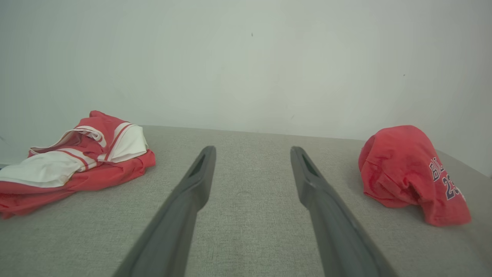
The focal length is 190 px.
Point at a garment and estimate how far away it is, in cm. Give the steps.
Pixel: (403, 169)
Opposite edges: (376, 132), (432, 225)
Apparent size = √((432 - 376)² + (225 - 132)²) = 109 px
Actual size ≈ 16.0 cm
Depth = focal length × actual size / apparent size = 190 × 16.0 / 109 = 27.9 cm
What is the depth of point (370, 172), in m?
0.289
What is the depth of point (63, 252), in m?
0.186
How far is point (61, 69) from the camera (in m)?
0.549
